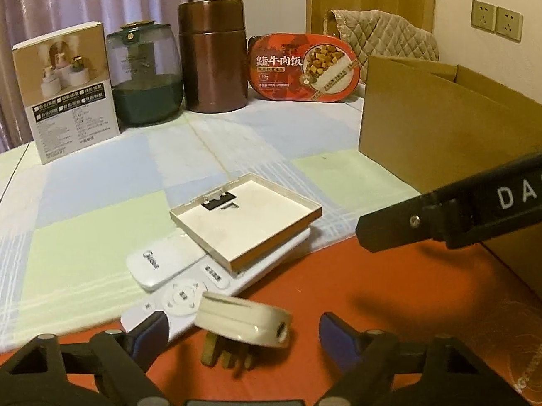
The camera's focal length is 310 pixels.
Question: To set a sponge in the same half of the image as the part of the white carton @ (65, 89), should the robot put it in the right or left half?
Answer: Left.

Question: Would the white carton @ (65, 89) be cut away before the middle if you cropped the photo bit by bit from its right side?
Answer: No.

